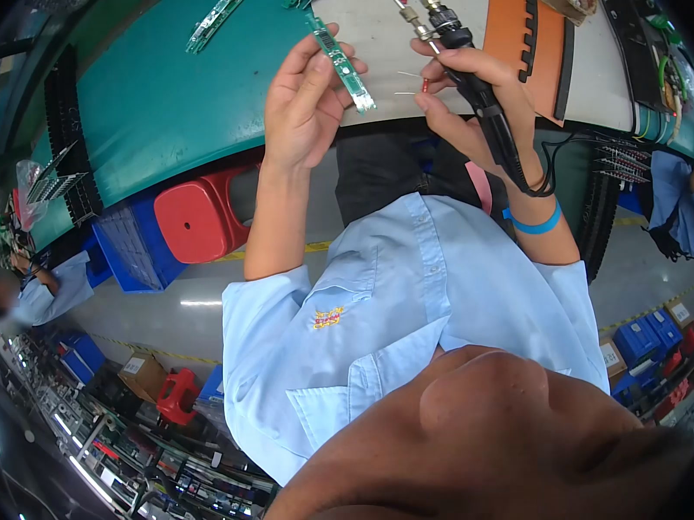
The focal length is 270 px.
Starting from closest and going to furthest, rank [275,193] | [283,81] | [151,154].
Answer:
1. [283,81]
2. [275,193]
3. [151,154]

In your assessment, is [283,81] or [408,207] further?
[408,207]

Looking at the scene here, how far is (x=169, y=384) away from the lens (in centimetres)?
180.2

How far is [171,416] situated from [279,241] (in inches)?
89.80

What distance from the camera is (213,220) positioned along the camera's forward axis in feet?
2.348

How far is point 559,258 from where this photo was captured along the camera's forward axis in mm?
279

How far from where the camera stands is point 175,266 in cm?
105.9

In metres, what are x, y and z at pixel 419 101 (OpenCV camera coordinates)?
(0.058, -0.125, 0.179)

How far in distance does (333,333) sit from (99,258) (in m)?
1.455

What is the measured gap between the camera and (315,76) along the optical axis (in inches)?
7.30

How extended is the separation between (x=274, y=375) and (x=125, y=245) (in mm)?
1167

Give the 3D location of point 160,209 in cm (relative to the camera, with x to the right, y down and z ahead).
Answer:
(-59.3, -15.9, 69.2)

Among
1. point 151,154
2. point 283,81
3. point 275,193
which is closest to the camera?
point 283,81

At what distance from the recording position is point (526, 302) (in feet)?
0.807

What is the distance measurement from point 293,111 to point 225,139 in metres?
0.149

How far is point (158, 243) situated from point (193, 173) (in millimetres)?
435

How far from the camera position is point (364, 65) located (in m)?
0.185

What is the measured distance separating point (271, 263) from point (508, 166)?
303mm

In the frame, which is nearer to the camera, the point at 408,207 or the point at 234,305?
the point at 234,305

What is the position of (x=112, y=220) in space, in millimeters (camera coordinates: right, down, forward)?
(-1033, -174, 827)

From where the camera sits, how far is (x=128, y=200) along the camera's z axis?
77.7cm

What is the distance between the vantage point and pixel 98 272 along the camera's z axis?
102.0 centimetres
